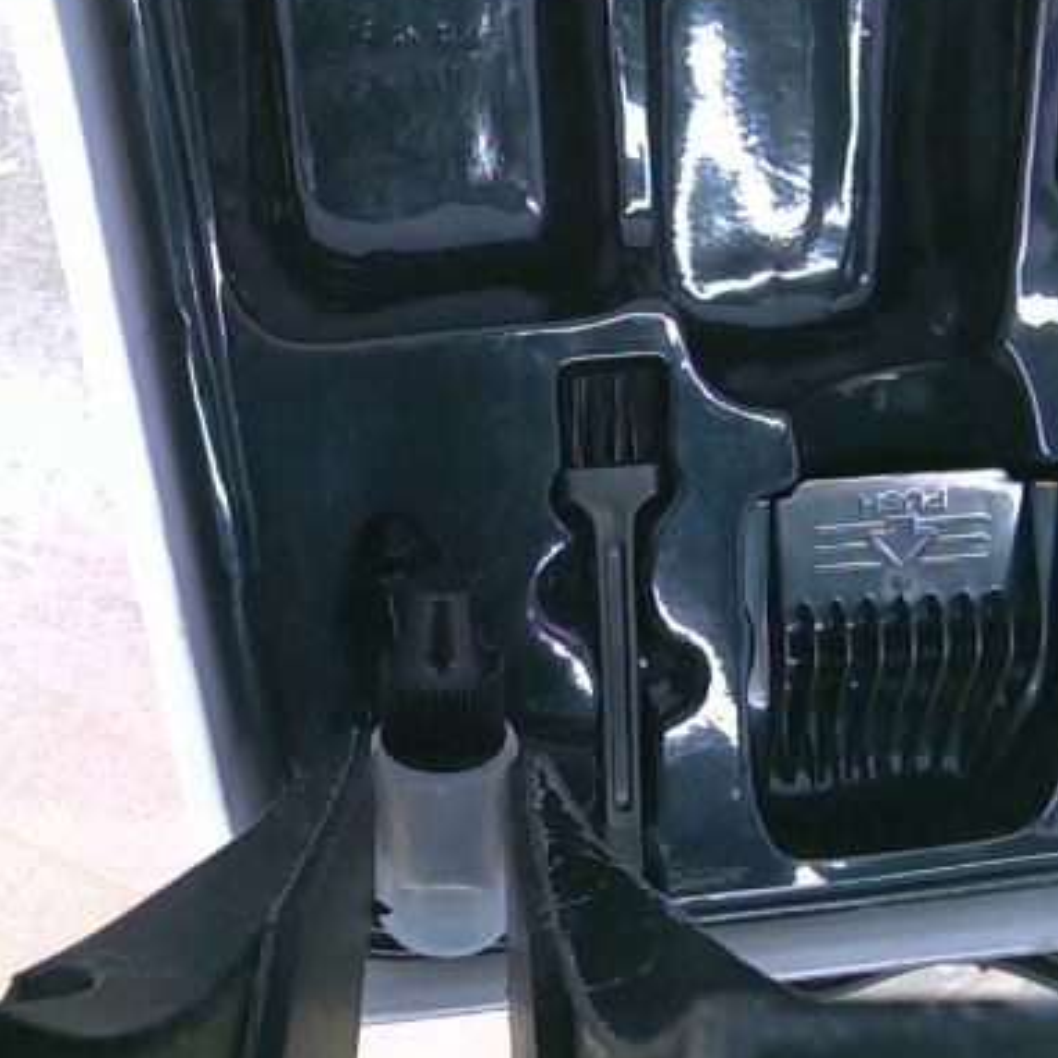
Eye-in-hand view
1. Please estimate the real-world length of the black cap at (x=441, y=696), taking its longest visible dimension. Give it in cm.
2.6 centimeters
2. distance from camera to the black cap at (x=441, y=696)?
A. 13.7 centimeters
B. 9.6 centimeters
A.
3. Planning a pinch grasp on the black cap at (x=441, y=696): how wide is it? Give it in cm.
1.5 centimeters
